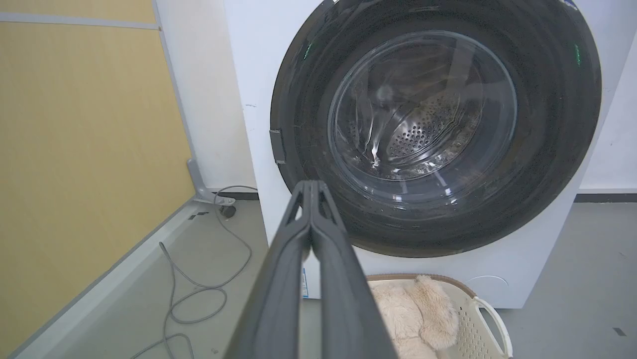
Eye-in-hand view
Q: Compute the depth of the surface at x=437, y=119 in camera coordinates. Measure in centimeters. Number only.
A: 43.9
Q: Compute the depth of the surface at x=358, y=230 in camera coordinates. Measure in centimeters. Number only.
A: 47.5
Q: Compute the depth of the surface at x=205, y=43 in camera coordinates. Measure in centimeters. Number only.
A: 90.5
